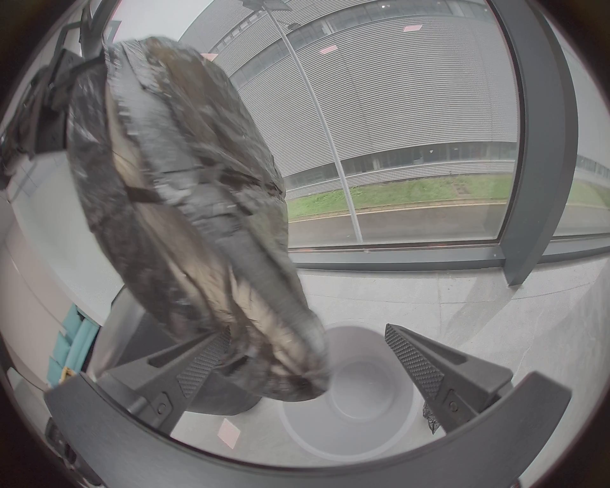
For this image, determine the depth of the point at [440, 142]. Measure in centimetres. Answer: Approximately 29.6 centimetres
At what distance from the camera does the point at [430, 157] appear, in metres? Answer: Approximately 0.331 metres
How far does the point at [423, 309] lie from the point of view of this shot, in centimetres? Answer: Approximately 41.8 centimetres
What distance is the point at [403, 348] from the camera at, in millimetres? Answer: Approximately 70 millimetres
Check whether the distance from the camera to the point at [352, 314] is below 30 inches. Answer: Yes
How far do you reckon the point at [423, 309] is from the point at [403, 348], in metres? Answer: Approximately 0.486 metres
